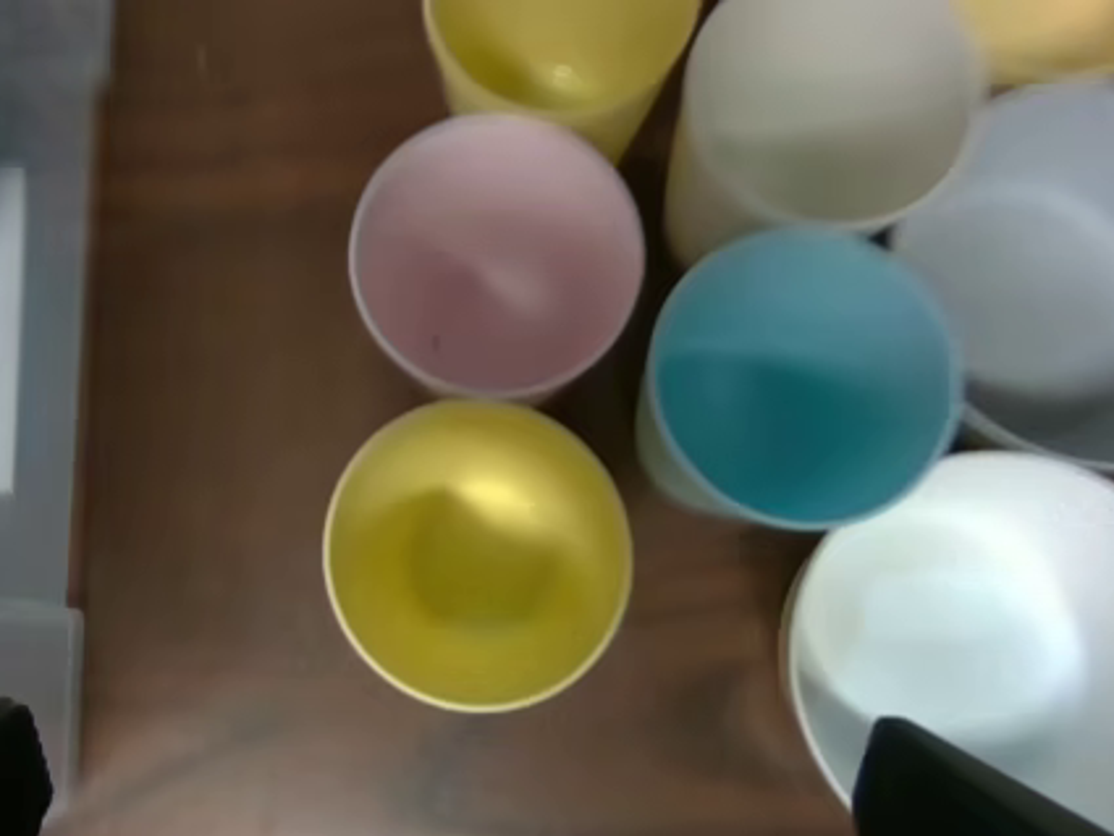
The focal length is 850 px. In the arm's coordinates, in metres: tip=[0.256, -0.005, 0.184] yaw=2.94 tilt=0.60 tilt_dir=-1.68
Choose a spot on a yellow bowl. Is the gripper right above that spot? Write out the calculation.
Yellow bowl: pixel (478, 535)
Going straight down, the gripper lands at: (470, 688)
Error right in the image ≈ 0.001 m
Error up in the image ≈ 0.044 m
Image right, in the arm's axes = (cos(yaw), sin(yaw)) = (cos(2.94), sin(2.94)) = (-0.980, 0.200)
Image up, in the arm's axes = (-sin(yaw), cos(yaw)) = (-0.200, -0.980)
Move = error right * image right + error up * image up = 0.001 * (-0.980, 0.200) + 0.044 * (-0.200, -0.980) = (-0.010, -0.043) m
Target = tip + move = (0.256, -0.005) + (-0.010, -0.043) = (0.246, -0.048) m
Distance to move = sqrt((-0.010)^2 + (-0.043)^2) = 0.044 m
Lined up (within 0.02 m)? 0.044 >= 0.02, so no
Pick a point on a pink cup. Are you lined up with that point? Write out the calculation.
Pink cup: pixel (494, 226)
Going straight down, the gripper lands at: (470, 688)
Error right in the image ≈ 0.008 m
Error up in the image ≈ 0.142 m
Image right, in the arm's axes = (cos(yaw), sin(yaw)) = (cos(2.94), sin(2.94)) = (-0.980, 0.200)
Image up, in the arm's axes = (-sin(yaw), cos(yaw)) = (-0.200, -0.980)
Move = error right * image right + error up * image up = 0.008 * (-0.980, 0.200) + 0.142 * (-0.200, -0.980) = (-0.036, -0.138) m
Target = tip + move = (0.256, -0.005) + (-0.036, -0.138) = (0.220, -0.143) m
Distance to move = sqrt((-0.036)^2 + (-0.138)^2) = 0.143 m
Lined up (within 0.02 m)? 0.143 >= 0.02, so no
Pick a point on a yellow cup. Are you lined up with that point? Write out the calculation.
Yellow cup: pixel (559, 61)
Going straight down, the gripper lands at: (470, 688)
Error right in the image ≈ 0.032 m
Error up in the image ≈ 0.215 m
Image right, in the arm's axes = (cos(yaw), sin(yaw)) = (cos(2.94), sin(2.94)) = (-0.980, 0.200)
Image up, in the arm's axes = (-sin(yaw), cos(yaw)) = (-0.200, -0.980)
Move = error right * image right + error up * image up = 0.032 * (-0.980, 0.200) + 0.215 * (-0.200, -0.980) = (-0.074, -0.204) m
Target = tip + move = (0.256, -0.005) + (-0.074, -0.204) = (0.182, -0.209) m
Distance to move = sqrt((-0.074)^2 + (-0.204)^2) = 0.217 m
Lined up (within 0.02 m)? 0.217 >= 0.02, so no
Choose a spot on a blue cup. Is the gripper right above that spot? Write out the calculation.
Blue cup: pixel (803, 378)
Going straight down, the gripper lands at: (470, 688)
Error right in the image ≈ 0.107 m
Error up in the image ≈ 0.094 m
Image right, in the arm's axes = (cos(yaw), sin(yaw)) = (cos(2.94), sin(2.94)) = (-0.980, 0.200)
Image up, in the arm's axes = (-sin(yaw), cos(yaw)) = (-0.200, -0.980)
Move = error right * image right + error up * image up = 0.107 * (-0.980, 0.200) + 0.094 * (-0.200, -0.980) = (-0.124, -0.071) m
Target = tip + move = (0.256, -0.005) + (-0.124, -0.071) = (0.132, -0.076) m
Distance to move = sqrt((-0.124)^2 + (-0.071)^2) = 0.143 m
Lined up (within 0.02 m)? 0.143 >= 0.02, so no
